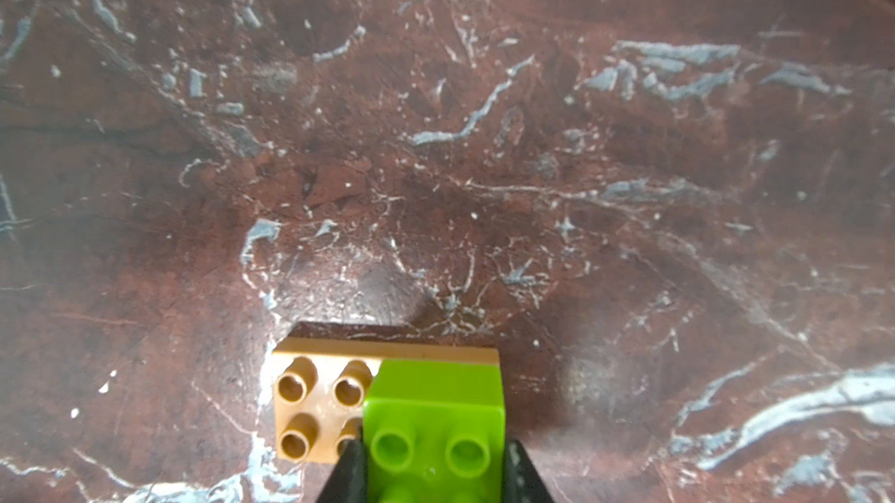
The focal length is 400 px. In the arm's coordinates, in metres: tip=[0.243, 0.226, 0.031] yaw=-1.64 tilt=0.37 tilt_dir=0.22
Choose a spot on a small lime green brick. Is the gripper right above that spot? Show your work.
Small lime green brick: at (435, 405)
Spot straight below the gripper: (433, 459)
Gap right in the image ≈ 0.001 m
Gap up in the image ≈ 0.016 m
Image right, in the arm's axes = (cos(yaw), sin(yaw)) = (cos(-1.64), sin(-1.64)) = (-0.069, -0.998)
Image up, in the arm's axes = (-sin(yaw), cos(yaw)) = (0.998, -0.069)
Move = gap right * image right + gap up * image up = 0.001 * (-0.069, -0.998) + 0.016 * (0.998, -0.069) = (0.016, -0.002) m
Target = tip + move = (0.243, 0.226) + (0.016, -0.002) = (0.259, 0.224) m
Distance to move = sqrt(0.016^2 + (-0.002)^2) = 0.016 m
Lined up (within 0.02 m)? 0.016 < 0.02, so yes
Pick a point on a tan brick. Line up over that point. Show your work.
Tan brick: at (316, 405)
Spot straight below the gripper: (433, 459)
Gap right in the image ≈ -0.033 m
Gap up in the image ≈ 0.005 m
Image right, in the arm's axes = (cos(yaw), sin(yaw)) = (cos(-1.64), sin(-1.64)) = (-0.069, -0.998)
Image up, in the arm's axes = (-sin(yaw), cos(yaw)) = (0.998, -0.069)
Move = gap right * image right + gap up * image up = -0.033 * (-0.069, -0.998) + 0.005 * (0.998, -0.069) = (0.007, 0.033) m
Target = tip + move = (0.243, 0.226) + (0.007, 0.033) = (0.250, 0.259) m
Distance to move = sqrt(0.007^2 + 0.033^2) = 0.034 m
Already lined up (within 0.02 m)? 0.034 >= 0.02, so no
